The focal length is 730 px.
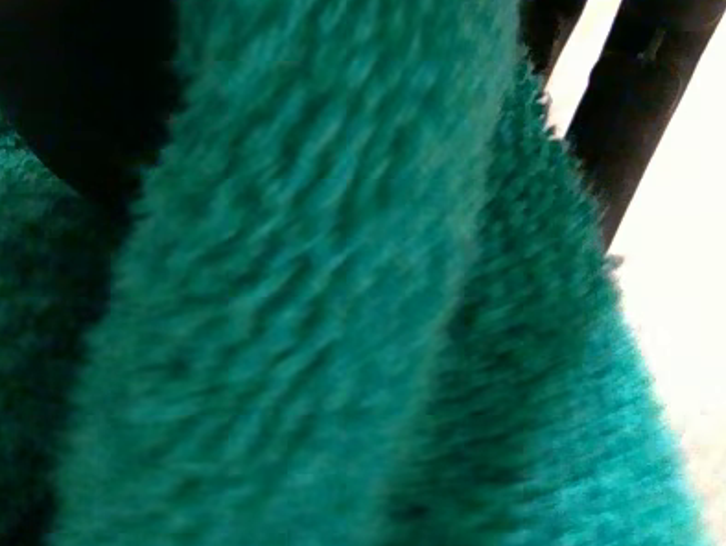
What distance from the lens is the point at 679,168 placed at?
63.1cm

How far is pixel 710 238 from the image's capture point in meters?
0.607

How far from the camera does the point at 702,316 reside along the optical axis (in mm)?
590

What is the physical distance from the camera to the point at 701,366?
57.9 centimetres

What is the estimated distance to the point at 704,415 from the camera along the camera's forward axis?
567 millimetres
